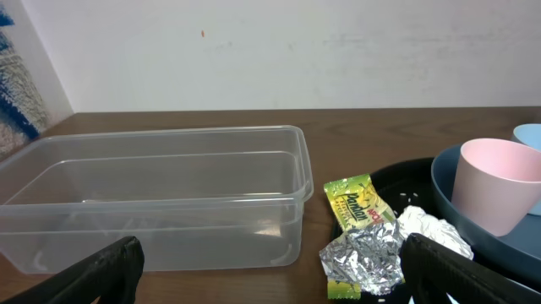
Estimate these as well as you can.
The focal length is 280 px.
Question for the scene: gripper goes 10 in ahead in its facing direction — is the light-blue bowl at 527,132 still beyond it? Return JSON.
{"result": false}
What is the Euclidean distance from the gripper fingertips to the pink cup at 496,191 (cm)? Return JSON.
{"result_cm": 25.1}
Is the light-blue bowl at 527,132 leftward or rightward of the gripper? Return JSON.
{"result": "right"}
